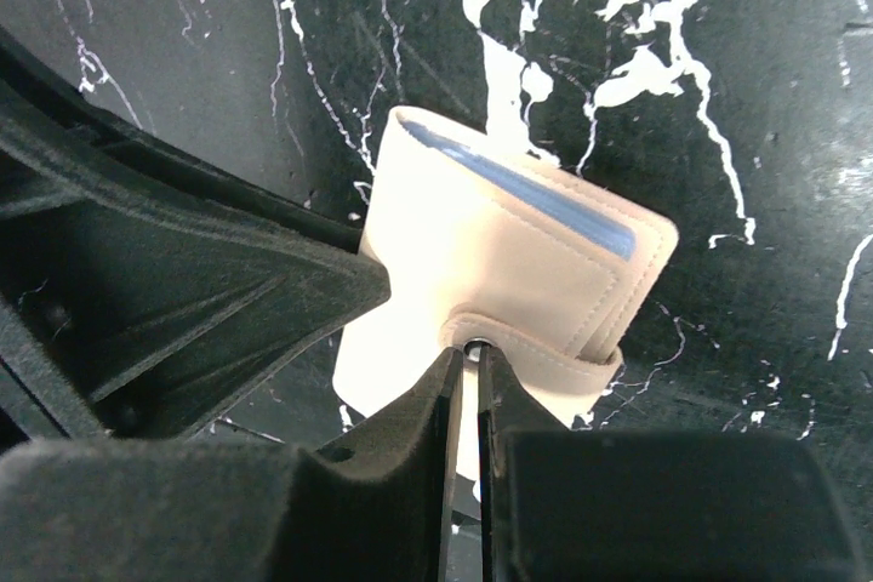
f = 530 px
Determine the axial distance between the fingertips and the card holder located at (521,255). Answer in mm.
~13 millimeters
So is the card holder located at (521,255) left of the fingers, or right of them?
Right
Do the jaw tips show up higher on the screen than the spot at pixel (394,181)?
No
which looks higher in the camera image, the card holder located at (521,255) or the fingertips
The card holder located at (521,255)
